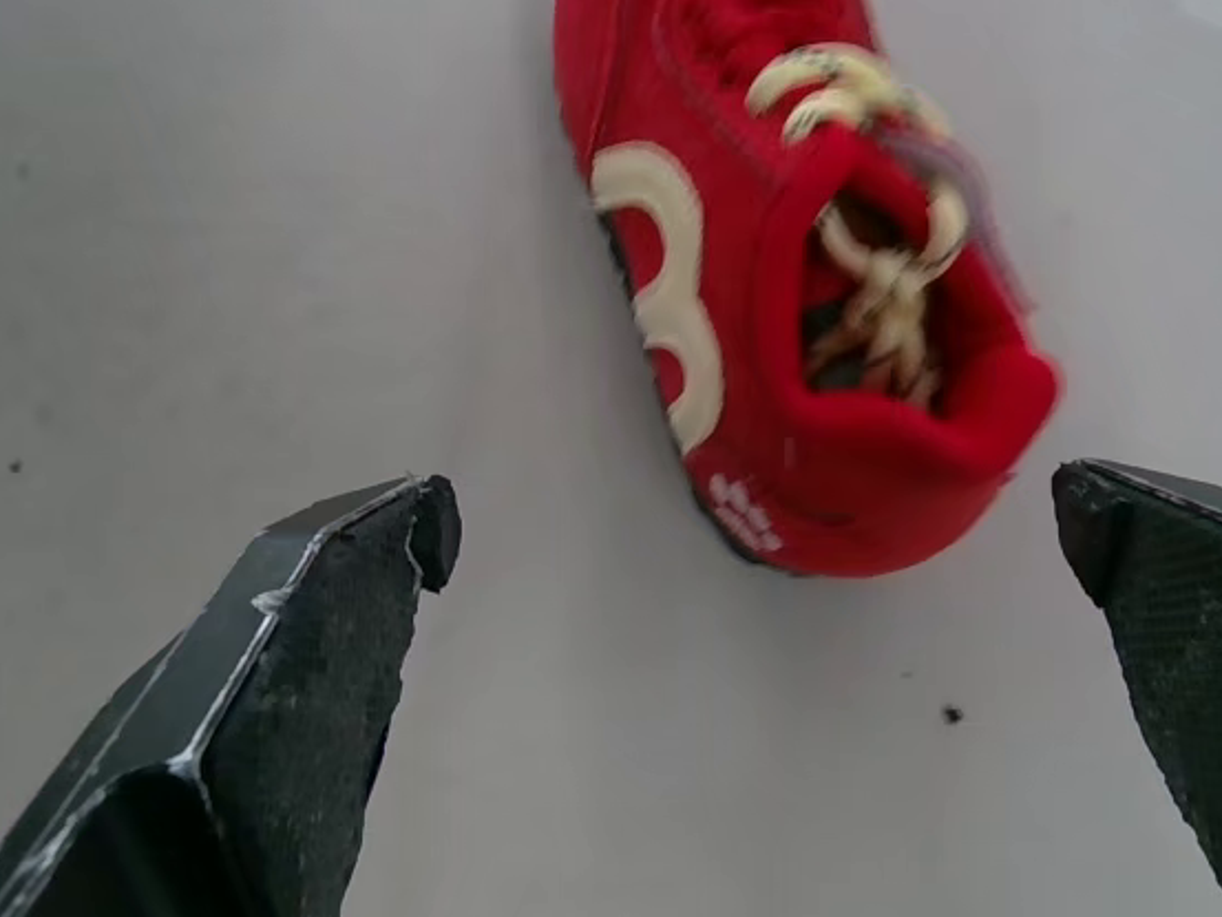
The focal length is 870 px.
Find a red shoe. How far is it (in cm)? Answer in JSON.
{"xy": [789, 202], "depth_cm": 13.4}
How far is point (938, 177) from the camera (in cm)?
14.7
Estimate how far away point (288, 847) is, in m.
0.066
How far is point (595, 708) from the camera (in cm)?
16.5
